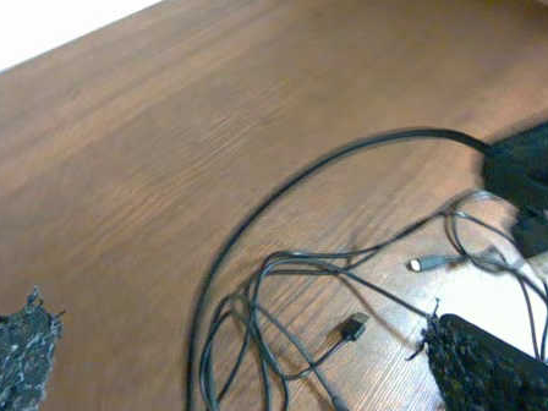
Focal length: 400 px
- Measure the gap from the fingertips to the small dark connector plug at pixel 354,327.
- Close to 265 millimetres.
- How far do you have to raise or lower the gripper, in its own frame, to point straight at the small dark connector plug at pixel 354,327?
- Shift 176 millimetres down.
